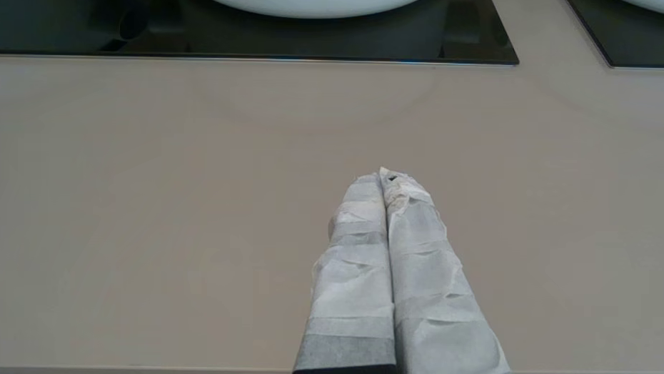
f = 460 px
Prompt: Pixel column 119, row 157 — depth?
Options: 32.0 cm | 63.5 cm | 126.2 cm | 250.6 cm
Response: 32.0 cm

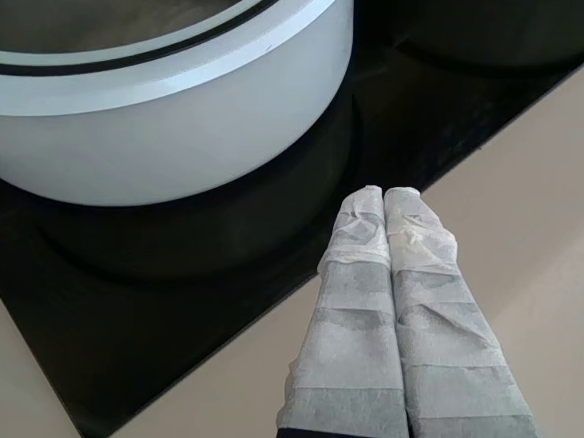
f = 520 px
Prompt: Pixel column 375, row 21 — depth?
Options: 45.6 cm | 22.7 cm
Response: 45.6 cm

